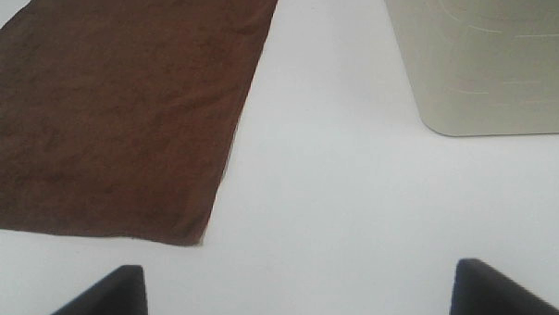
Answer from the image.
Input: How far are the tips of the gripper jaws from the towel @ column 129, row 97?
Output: Roughly 0.44 m.
